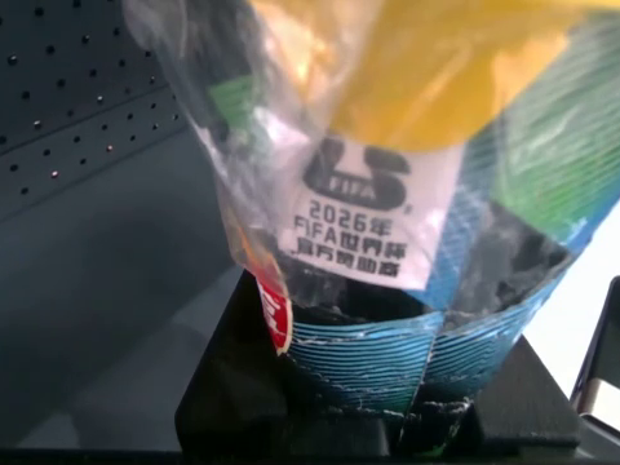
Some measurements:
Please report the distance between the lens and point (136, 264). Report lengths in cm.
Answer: Roughly 33 cm.
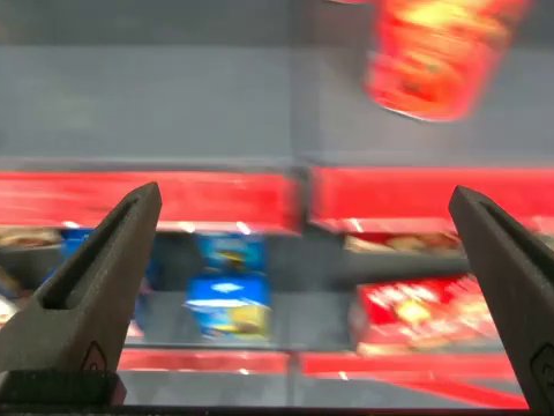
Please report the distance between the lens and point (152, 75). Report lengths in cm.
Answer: Roughly 30 cm.
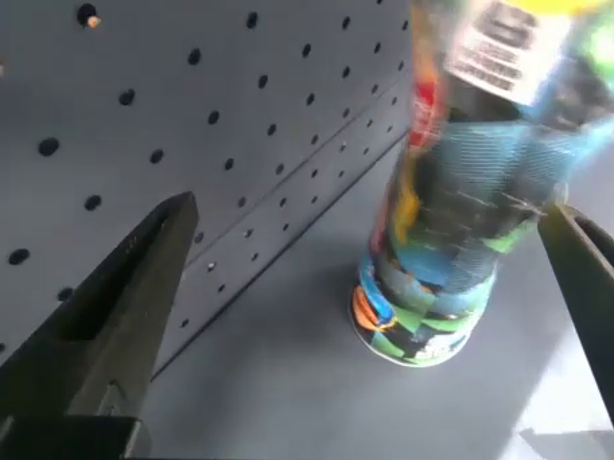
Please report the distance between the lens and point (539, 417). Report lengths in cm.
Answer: Roughly 20 cm.
